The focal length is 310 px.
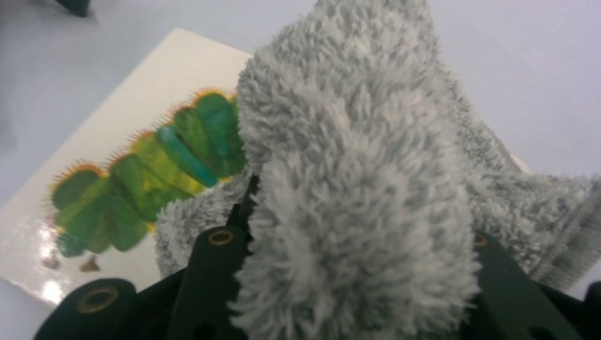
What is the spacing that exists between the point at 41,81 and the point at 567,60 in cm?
28.5

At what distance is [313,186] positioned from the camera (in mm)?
64

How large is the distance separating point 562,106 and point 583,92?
1.7cm

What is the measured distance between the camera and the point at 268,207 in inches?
2.56

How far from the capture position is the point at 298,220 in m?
0.06

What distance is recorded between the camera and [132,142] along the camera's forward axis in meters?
0.13

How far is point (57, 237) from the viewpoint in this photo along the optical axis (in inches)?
4.34

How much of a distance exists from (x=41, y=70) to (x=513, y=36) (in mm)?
266

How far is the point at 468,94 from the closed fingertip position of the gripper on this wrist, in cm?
9.9

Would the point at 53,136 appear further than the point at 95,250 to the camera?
Yes

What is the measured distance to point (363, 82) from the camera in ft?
0.24

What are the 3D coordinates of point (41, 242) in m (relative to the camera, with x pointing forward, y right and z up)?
(0.109, -0.092, -0.026)

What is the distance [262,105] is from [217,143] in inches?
2.01

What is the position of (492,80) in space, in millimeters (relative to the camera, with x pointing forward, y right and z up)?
(161, 101, 47)

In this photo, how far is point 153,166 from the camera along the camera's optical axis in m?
0.12

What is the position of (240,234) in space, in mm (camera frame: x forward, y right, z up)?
(80, -15, -17)

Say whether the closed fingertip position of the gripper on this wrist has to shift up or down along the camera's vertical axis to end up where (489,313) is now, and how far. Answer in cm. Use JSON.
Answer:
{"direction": "down", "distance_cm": 1.9}

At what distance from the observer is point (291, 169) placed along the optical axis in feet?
0.22

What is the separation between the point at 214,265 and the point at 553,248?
0.10 meters

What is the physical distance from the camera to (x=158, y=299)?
68mm

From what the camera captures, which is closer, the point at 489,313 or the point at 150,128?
the point at 489,313

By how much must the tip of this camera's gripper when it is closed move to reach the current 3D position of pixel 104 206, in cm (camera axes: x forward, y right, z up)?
(0.3, -8.2, -0.7)

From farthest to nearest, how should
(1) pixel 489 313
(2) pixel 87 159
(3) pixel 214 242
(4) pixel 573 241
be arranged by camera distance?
1. (2) pixel 87 159
2. (4) pixel 573 241
3. (3) pixel 214 242
4. (1) pixel 489 313

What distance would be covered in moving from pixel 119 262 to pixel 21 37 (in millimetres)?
165

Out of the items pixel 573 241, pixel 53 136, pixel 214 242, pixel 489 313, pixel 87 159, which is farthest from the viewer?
pixel 53 136

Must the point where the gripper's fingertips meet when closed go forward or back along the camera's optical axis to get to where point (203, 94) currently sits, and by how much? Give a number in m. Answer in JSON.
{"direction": "forward", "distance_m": 0.027}

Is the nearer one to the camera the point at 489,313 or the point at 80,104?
the point at 489,313
